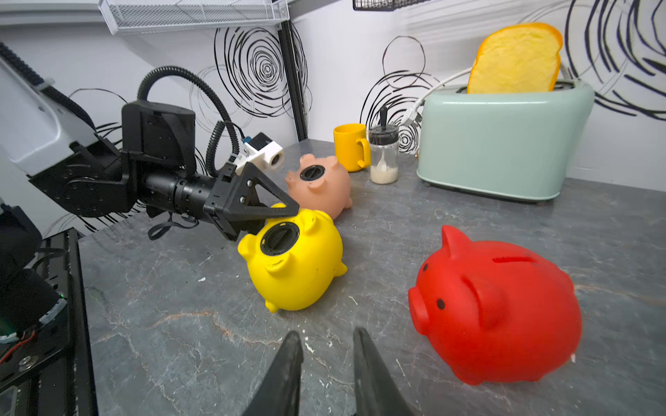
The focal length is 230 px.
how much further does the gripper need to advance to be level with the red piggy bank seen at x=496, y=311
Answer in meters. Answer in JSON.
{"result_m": 0.044}

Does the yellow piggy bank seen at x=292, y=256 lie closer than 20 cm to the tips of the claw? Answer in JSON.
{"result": true}

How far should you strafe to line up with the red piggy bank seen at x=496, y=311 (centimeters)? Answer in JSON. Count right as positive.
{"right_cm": 10.9}

